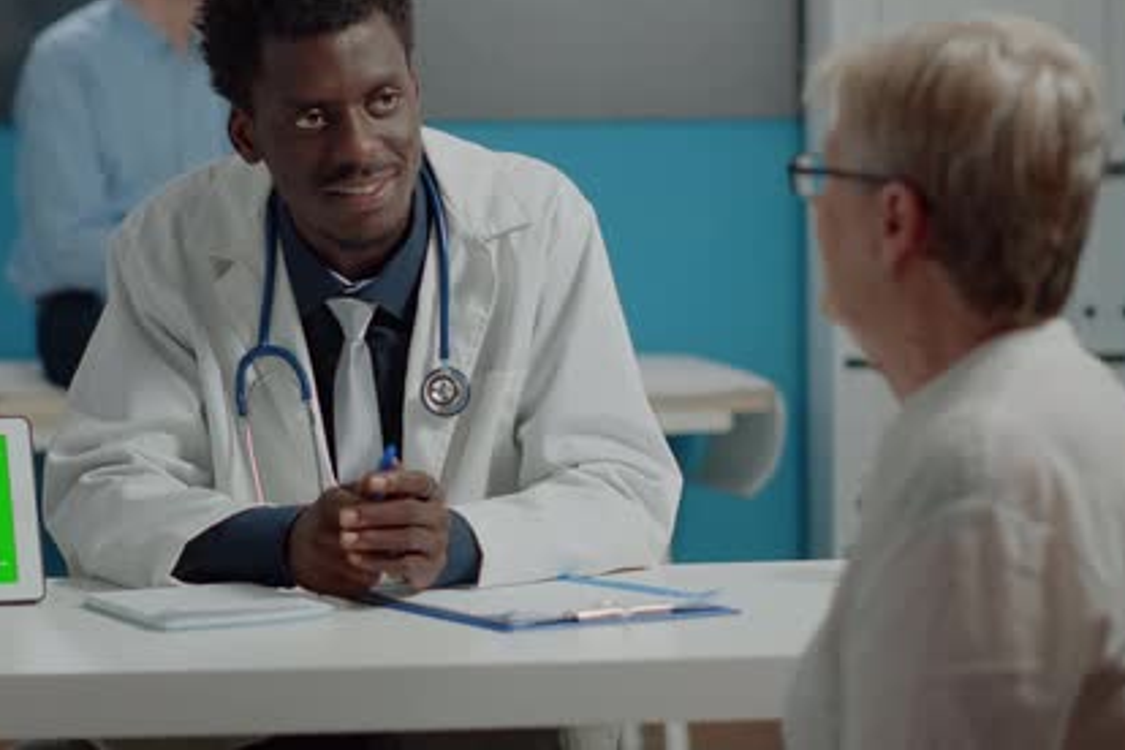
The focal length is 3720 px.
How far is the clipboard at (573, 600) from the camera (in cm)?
321.7
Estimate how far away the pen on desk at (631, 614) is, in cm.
316.6
